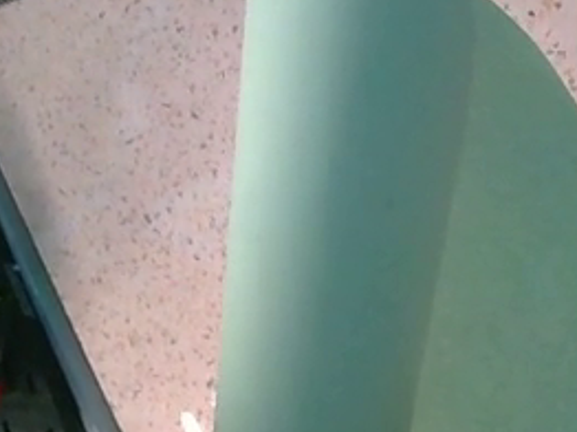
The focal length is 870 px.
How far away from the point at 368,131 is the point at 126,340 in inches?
14.11

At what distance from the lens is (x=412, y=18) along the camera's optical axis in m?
0.071

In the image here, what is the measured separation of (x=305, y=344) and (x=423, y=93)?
0.079ft

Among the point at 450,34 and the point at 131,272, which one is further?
the point at 131,272

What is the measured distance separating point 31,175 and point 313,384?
0.457m

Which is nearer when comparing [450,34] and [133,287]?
[450,34]

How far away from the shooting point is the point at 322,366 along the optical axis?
0.077 metres

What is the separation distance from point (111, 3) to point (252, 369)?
15.61 inches

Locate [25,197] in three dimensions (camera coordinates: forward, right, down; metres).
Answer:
(0.513, -0.156, -0.011)

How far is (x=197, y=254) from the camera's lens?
374 mm

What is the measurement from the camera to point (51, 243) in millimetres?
480

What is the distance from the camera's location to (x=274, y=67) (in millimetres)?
74

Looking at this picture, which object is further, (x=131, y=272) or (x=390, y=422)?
(x=131, y=272)

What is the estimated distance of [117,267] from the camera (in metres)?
0.424

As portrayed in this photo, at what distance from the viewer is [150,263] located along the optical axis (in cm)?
40.1

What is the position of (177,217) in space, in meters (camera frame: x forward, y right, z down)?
(0.387, -0.050, 0.000)

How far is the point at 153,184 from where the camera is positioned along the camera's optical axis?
403mm

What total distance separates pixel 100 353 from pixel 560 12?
285 mm

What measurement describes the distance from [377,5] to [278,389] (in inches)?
1.36

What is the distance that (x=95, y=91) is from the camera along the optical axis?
0.452m

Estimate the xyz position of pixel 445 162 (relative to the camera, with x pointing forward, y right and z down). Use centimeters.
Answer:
(7.7, 1.4, -0.5)
